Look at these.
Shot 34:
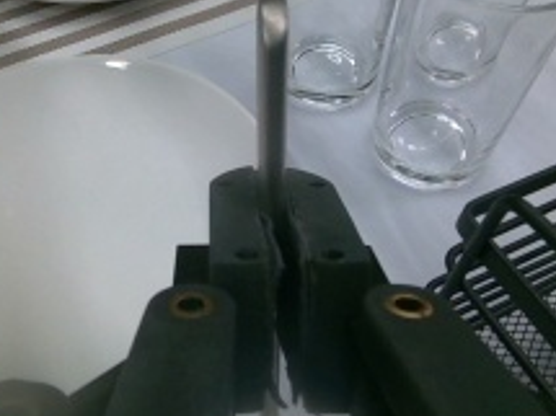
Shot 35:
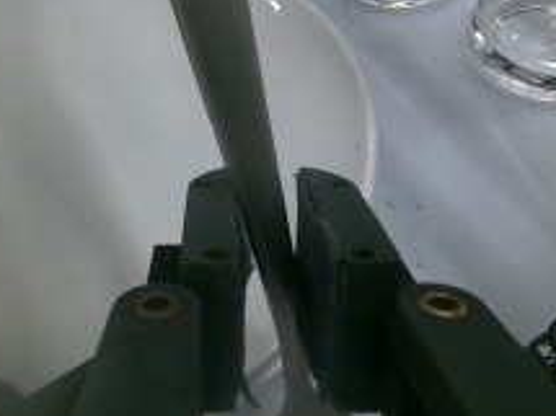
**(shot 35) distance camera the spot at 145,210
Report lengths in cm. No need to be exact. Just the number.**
18

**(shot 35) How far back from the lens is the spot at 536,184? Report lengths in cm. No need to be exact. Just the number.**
19

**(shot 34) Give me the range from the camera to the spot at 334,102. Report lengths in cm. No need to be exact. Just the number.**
30

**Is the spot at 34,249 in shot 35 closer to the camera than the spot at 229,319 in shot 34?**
Nope.

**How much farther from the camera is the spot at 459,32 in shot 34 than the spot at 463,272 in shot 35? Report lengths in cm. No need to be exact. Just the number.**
3

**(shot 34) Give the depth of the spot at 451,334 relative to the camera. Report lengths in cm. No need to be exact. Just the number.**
7

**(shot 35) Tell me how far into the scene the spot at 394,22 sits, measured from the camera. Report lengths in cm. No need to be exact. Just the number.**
23

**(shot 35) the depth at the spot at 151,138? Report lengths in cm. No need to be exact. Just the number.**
19

